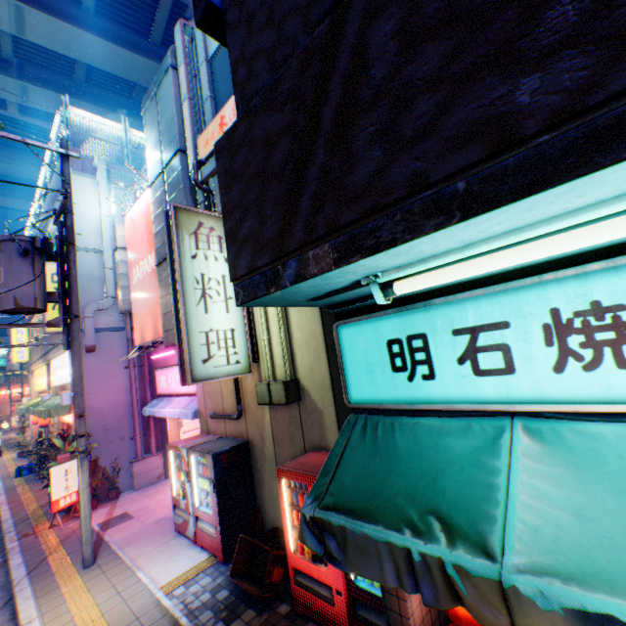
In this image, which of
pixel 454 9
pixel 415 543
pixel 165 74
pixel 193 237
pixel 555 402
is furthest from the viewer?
pixel 165 74

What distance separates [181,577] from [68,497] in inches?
222

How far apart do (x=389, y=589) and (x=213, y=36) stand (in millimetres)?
4927

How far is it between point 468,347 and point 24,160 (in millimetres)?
40487

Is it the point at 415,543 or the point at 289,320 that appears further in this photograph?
the point at 289,320

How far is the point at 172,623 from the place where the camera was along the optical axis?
15.9 feet

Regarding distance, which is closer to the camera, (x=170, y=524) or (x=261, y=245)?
(x=261, y=245)

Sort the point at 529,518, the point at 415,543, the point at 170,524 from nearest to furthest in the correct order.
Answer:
the point at 529,518, the point at 415,543, the point at 170,524

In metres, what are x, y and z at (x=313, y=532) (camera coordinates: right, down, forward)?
(0.00, 1.50, 2.14)

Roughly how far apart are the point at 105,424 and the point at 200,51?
1179 cm

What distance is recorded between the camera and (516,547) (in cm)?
141

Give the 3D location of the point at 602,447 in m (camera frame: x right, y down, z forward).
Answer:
(1.47, 0.68, 1.59)

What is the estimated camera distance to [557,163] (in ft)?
3.18

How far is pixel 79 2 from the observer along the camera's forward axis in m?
17.3

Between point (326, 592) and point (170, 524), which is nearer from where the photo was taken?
point (326, 592)

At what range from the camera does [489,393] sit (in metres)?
2.00

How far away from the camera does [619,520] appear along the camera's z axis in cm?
137

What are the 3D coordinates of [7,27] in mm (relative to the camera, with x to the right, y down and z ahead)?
(-16190, -15102, 16578)

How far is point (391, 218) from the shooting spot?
136cm

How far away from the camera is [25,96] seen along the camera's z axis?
808 inches

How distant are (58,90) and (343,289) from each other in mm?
29211

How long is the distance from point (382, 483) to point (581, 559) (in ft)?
3.55

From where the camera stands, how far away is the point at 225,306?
20.6 ft
